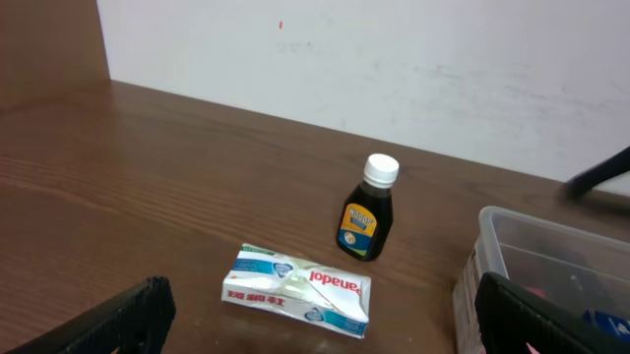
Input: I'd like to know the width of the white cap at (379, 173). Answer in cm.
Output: 3.0 cm
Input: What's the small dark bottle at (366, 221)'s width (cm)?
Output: 4.6 cm
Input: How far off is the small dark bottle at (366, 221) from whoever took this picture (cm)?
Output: 31.5 cm
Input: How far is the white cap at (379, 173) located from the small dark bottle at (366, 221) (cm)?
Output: 5.4 cm
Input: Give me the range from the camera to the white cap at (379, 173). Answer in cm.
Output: 29.0 cm
